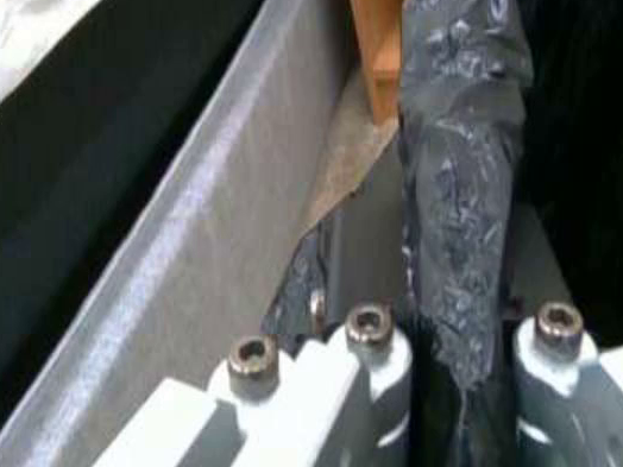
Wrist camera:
Operator: distance camera the spot at pixel 445,69
Robot: 11.0 cm
Operator: At what distance from the camera does the spot at pixel 621,308 appear?
Robot: 20.4 cm
Operator: Could you tell me how far apart the spot at pixel 621,308 and the spot at pixel 445,69 really are?
Robot: 13.7 cm
Operator: What's the distance from my viewpoint to the spot at pixel 555,398?
Robot: 8.5 cm
Operator: How far does the spot at pixel 496,117 lie from the point of view of this shot?
Robot: 10.3 cm
Operator: How far away from the viewer does the spot at pixel 414,252 sit?
Robot: 10.2 cm
